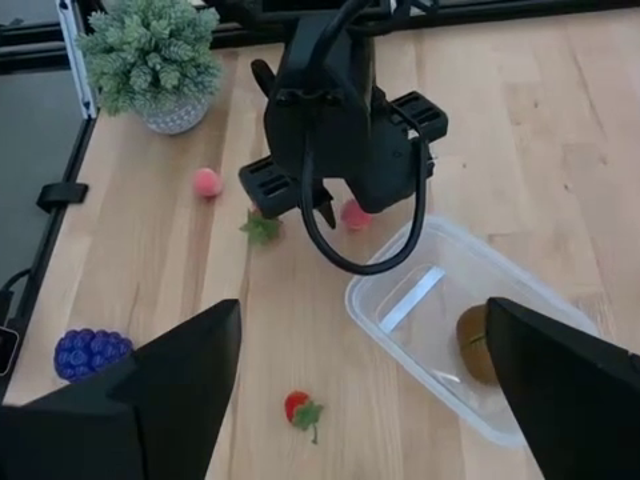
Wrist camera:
Please report the distance between the lens and the point at column 116, row 266. A rough figure will do. Tell me briefly. -> 0.46 metres or so.
Please report the distance between the lens and the point at column 211, row 280. A rough figure will do. Tell me briefly. -> 0.44 metres or so.
Please report the distance between the lens and the point at column 7, row 304. A rough figure will do. Tell me briefly. -> 0.44 metres or so.
Please report the distance between the lens and the point at column 556, row 178. A rough figure will do. Tell me briefly. -> 0.44 metres or so.
Please report the distance between the lens and the point at column 6, row 72. A rough figure will do. Tell me briefly. -> 0.64 metres or so.
Please report the distance between the lens and the point at column 551, row 370. A rough figure will do. Tell me briefly. -> 0.08 metres or so.
The point at column 560, row 267 — depth? A rough figure will do. Tell me briefly. -> Roughly 0.40 metres from the viewpoint.
